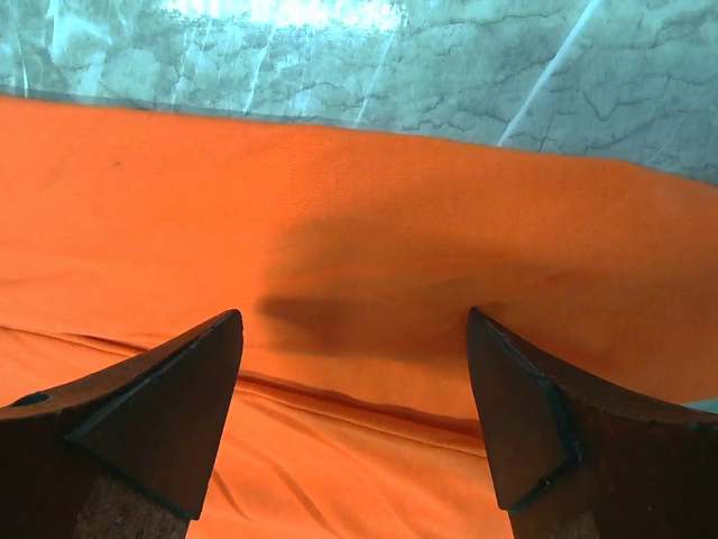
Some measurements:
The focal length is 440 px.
Input: fingers to the orange cloth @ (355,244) how far
No need to be exact.
Output: 26 mm
